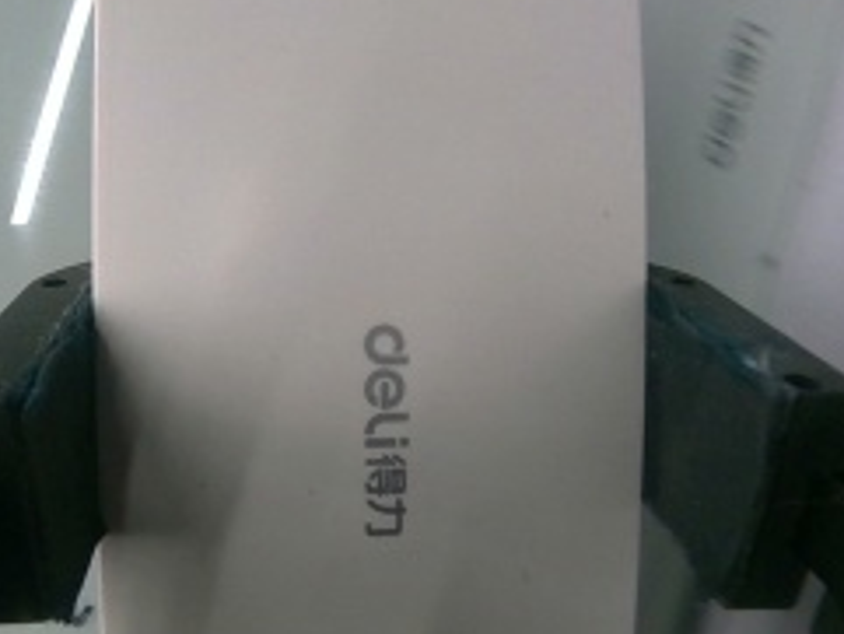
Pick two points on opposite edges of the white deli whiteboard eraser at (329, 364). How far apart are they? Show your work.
True size ~ 6.2 cm
Endpoints: (103, 364), (642, 364)
Size in the image = 642 - 103 = 539 px
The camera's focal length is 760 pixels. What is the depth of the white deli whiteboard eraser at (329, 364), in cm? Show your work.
Depth = focal length * true size / size in the image = 760 * 6.2 / 539 = 8.7 cm
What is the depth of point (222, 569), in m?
0.09
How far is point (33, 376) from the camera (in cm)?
7.1
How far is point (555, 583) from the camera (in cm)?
9.0
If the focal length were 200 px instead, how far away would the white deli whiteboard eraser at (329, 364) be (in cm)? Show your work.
Depth = focal length * true size / size in the image = 200 * 6.2 / 539 = 2.3 cm
